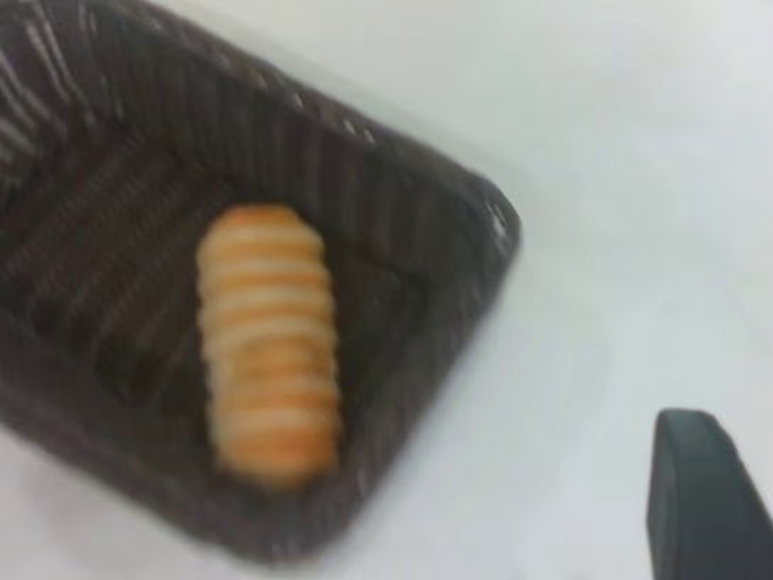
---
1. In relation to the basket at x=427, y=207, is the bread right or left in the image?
left
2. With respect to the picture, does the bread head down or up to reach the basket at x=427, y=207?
up
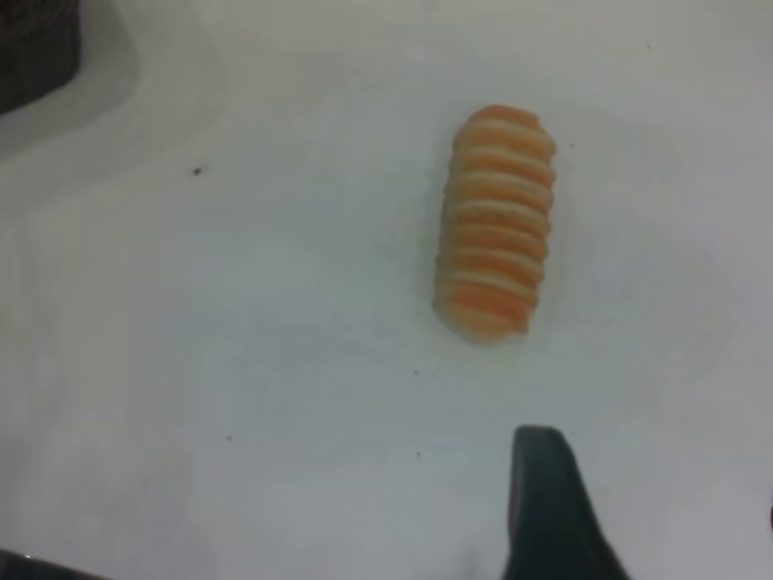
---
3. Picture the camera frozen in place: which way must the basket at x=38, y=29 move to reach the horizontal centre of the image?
right
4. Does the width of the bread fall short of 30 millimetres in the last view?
nope
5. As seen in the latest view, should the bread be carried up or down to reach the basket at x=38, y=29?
up
